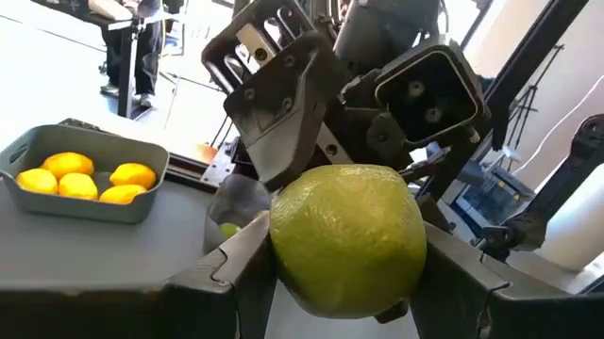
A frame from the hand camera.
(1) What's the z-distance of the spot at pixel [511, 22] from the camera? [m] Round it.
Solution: 2.48 m
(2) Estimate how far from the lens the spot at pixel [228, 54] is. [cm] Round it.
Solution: 15 cm
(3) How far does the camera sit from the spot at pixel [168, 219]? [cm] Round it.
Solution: 52 cm
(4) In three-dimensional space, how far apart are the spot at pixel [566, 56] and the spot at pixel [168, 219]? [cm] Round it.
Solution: 347 cm
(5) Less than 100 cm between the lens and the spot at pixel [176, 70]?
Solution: no
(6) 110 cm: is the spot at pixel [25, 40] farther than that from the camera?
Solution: yes
